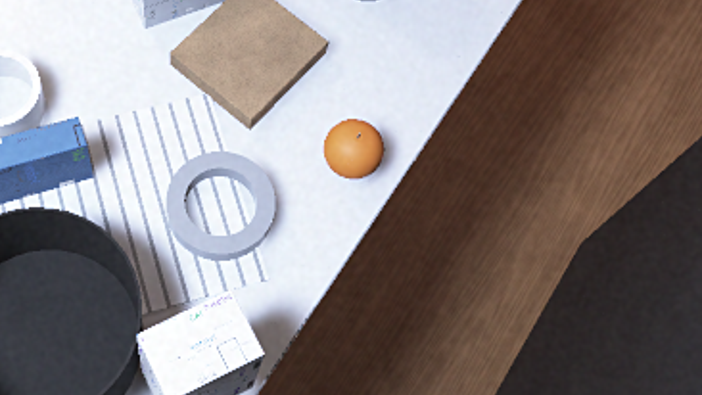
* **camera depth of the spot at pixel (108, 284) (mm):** 1034
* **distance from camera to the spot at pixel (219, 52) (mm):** 1126
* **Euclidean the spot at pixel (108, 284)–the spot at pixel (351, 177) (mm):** 279
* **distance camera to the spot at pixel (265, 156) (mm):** 1120
